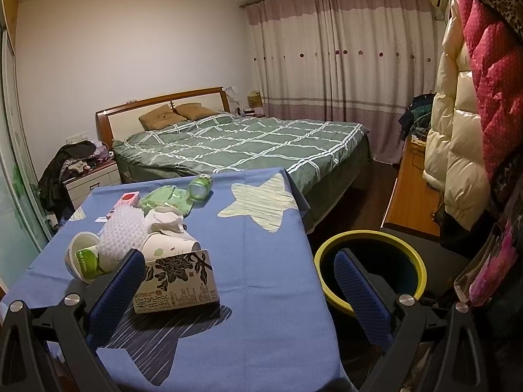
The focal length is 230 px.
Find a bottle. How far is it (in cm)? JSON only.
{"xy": [200, 186], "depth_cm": 56.6}
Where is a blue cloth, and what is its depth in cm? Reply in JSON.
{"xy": [267, 358], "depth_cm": 20.4}
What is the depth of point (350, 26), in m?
2.197
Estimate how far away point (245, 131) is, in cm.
213.9
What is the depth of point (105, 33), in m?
1.881
